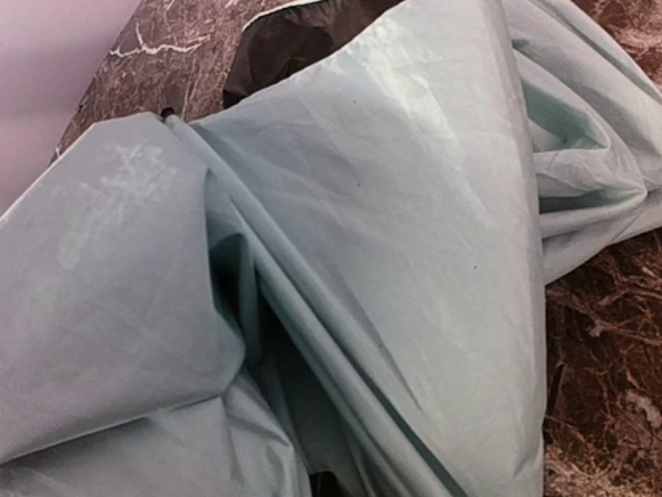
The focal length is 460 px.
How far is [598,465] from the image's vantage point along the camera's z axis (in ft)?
0.384

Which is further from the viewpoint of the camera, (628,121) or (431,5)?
(628,121)

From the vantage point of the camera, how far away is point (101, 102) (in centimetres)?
48.2

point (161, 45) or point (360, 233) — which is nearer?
point (360, 233)

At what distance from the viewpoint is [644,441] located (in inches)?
4.36

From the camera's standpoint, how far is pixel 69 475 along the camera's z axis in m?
0.063

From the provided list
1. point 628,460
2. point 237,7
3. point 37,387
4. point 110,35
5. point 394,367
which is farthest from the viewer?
point 110,35

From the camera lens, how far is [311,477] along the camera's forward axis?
0.087 meters

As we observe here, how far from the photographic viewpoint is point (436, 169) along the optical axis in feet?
0.312

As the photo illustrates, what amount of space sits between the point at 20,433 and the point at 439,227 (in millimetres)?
88

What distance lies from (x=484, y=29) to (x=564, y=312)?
0.095 meters

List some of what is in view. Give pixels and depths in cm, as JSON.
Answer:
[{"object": "mint fabric", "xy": [356, 233], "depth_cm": 10.0}]

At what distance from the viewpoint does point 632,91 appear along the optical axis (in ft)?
0.402

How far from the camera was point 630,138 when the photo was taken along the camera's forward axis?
0.122 m

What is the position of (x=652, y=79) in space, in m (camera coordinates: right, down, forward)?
(0.122, -0.064, 0.135)

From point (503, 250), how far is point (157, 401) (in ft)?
0.237

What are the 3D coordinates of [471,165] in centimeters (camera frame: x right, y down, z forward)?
(2.9, -1.7, 9.2)

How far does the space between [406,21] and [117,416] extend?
0.107 metres
